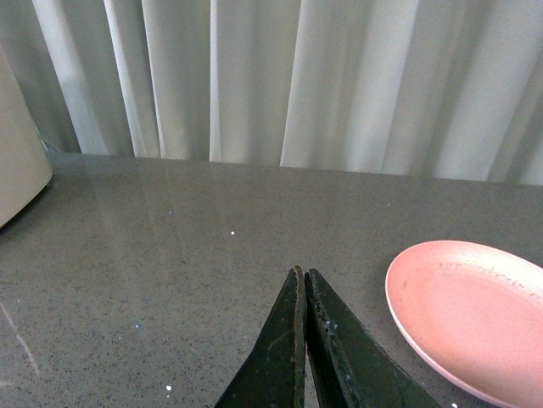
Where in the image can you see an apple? not found
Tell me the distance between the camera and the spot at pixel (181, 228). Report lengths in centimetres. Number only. 53.9
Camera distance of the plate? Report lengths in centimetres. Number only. 39.0
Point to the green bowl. no green bowl in this image
